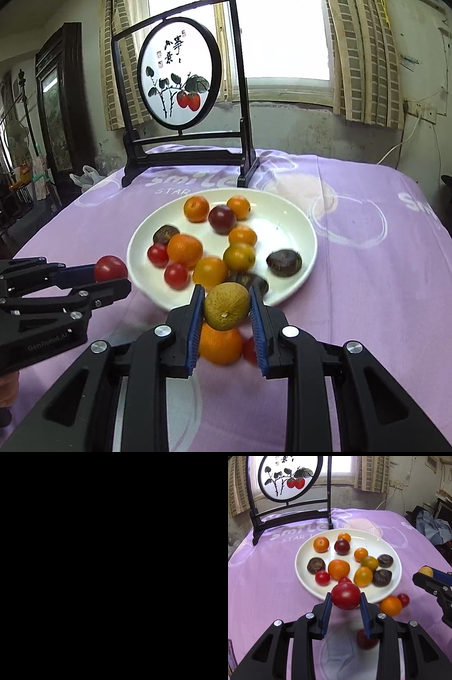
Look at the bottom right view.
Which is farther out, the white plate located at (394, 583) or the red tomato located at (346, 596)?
the white plate

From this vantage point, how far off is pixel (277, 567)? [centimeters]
about 25.8 cm

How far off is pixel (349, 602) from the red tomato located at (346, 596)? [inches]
about 0.3 in

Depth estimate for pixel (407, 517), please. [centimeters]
about 103.9 cm

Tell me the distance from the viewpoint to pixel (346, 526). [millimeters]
about 400 mm

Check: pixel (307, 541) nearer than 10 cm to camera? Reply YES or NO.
NO

